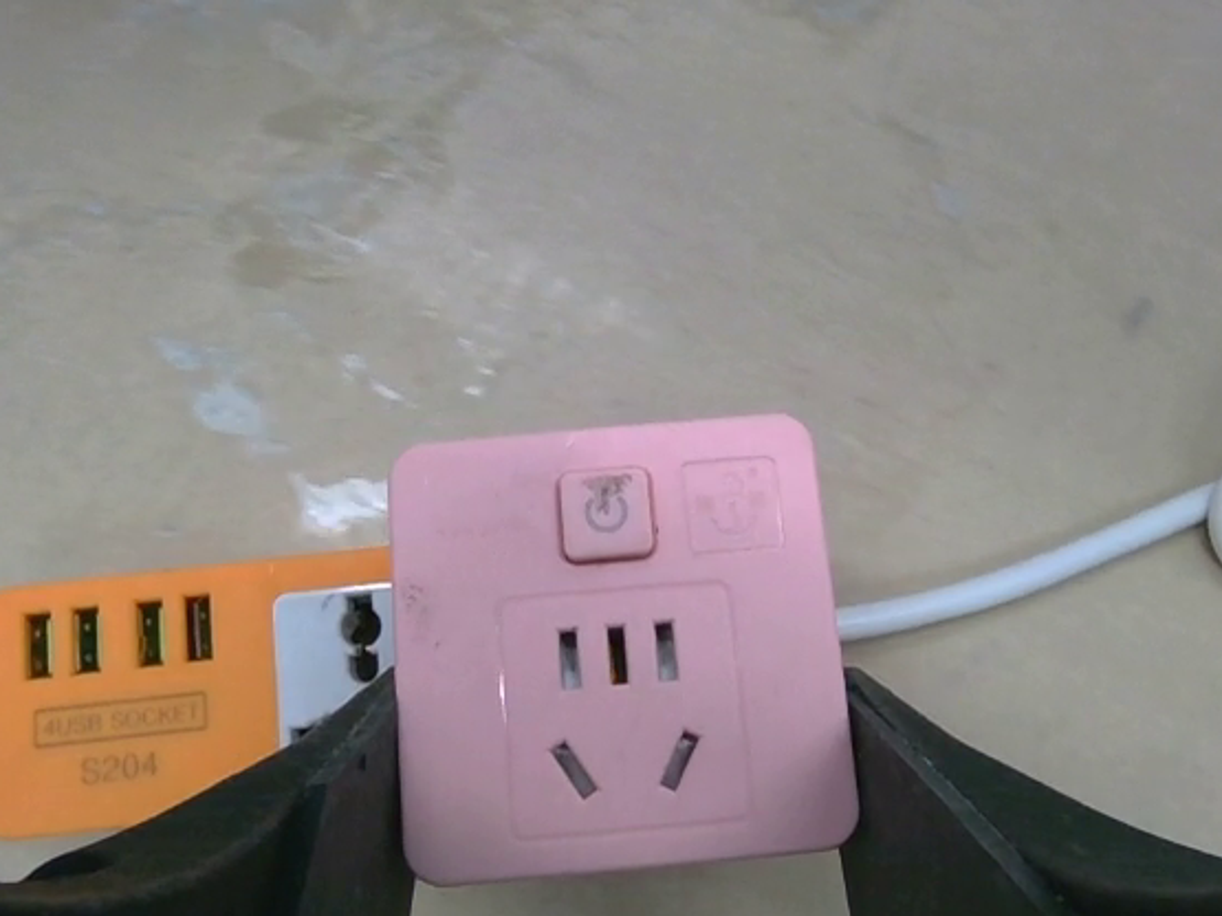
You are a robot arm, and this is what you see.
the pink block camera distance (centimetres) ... 12.3
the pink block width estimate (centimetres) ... 5.7
